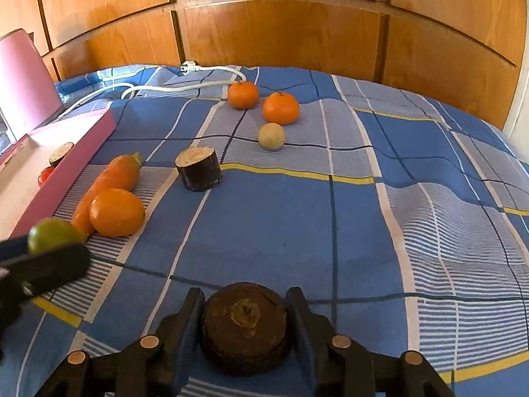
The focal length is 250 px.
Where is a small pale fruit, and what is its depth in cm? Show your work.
Position in the image: (271, 134)
Endpoints: (257, 136), (284, 136)
Size in the image = 284 - 257 = 27 px
Actual size ≈ 2.4 cm
Depth = focal length × actual size / size in the image = 250 × 2.4 / 27 = 22.2 cm
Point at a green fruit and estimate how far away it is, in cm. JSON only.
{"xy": [51, 233], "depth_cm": 9.5}
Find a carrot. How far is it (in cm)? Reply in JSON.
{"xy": [121, 173], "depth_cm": 17.7}
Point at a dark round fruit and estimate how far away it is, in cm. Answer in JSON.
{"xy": [246, 338], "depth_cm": 9.0}
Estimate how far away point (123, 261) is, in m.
0.146
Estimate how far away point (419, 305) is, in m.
0.102
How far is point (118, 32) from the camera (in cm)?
36.6
